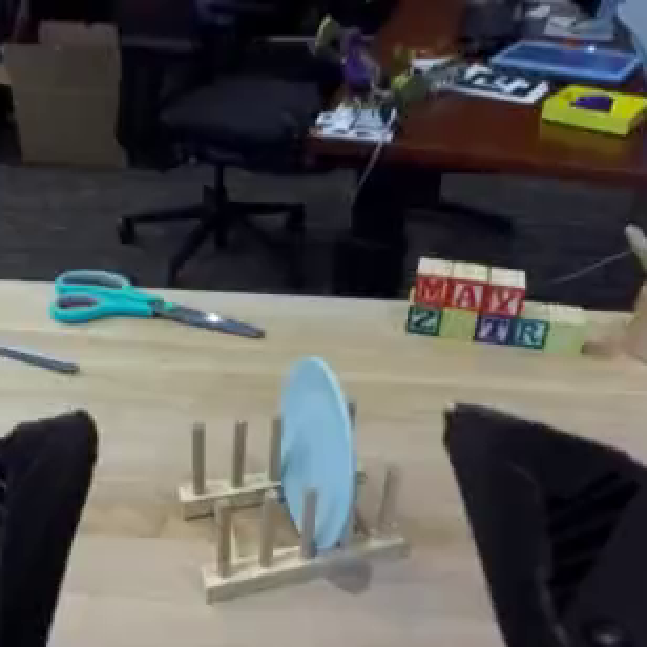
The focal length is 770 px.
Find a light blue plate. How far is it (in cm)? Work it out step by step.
Pixel: (320, 431)
Endpoints: (319, 360), (319, 549)
Size in the image = 549 - 360 = 189 px
Actual size ≈ 11.2 cm
Depth = focal length · actual size / size in the image = 770 · 11.2 / 189 = 45.6 cm
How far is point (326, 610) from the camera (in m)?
0.448
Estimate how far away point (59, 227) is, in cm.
289.5
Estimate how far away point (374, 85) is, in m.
1.431
